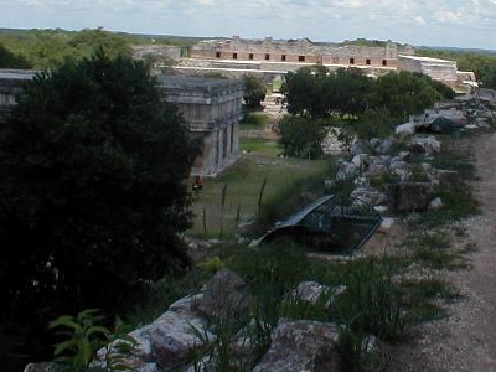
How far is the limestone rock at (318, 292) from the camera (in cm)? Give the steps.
Endpoints: (292, 291), (339, 296)
Real size ≈ 31.3 cm
Apparent size = √((339 - 292)² + (296 - 291)²) = 47 px
Focal length ≈ 740 px
Distance from the camera = focal length × real size / apparent size = 740 × 31.3 / 47 = 492.8 cm
